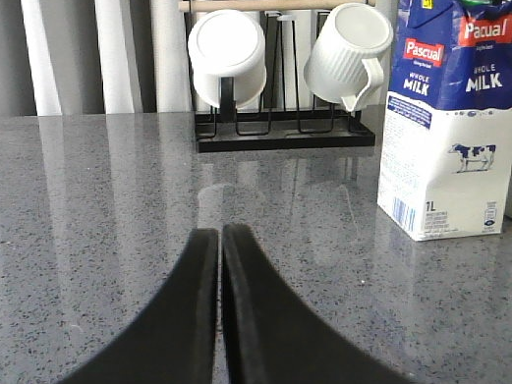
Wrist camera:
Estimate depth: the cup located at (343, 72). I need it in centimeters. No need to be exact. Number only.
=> 55
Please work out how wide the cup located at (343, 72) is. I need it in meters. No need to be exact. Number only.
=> 0.08
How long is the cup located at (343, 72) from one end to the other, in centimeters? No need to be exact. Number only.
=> 12
